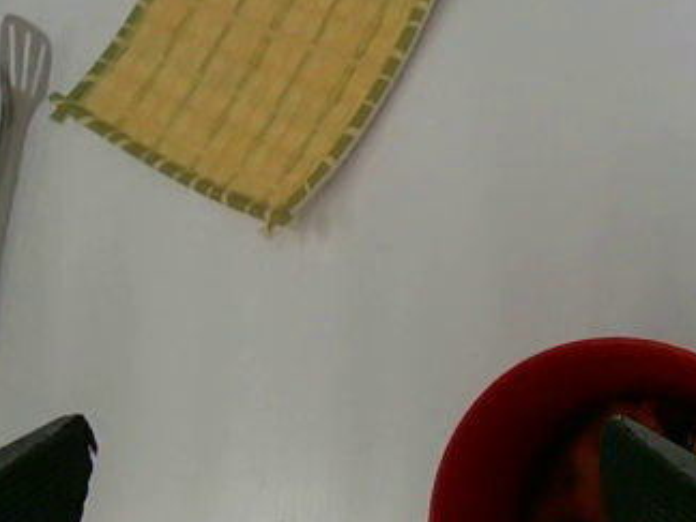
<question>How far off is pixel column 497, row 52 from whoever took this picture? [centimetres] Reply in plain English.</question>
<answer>In this image, the depth of pixel column 497, row 52 is roughly 44.7 centimetres.</answer>
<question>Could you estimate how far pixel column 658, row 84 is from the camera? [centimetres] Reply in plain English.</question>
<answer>The distance from the camera to pixel column 658, row 84 is 40.2 centimetres.</answer>
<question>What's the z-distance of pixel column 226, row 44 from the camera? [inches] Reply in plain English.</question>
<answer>Pixel column 226, row 44 lies at roughly 21.0 inches from the camera.</answer>
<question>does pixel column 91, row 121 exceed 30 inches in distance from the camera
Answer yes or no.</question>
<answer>No</answer>
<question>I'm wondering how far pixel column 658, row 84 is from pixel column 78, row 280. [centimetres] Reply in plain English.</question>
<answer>In the real scene, pixel column 78, row 280 and pixel column 658, row 84 are separated by 36.1 centimetres, point to point.</answer>
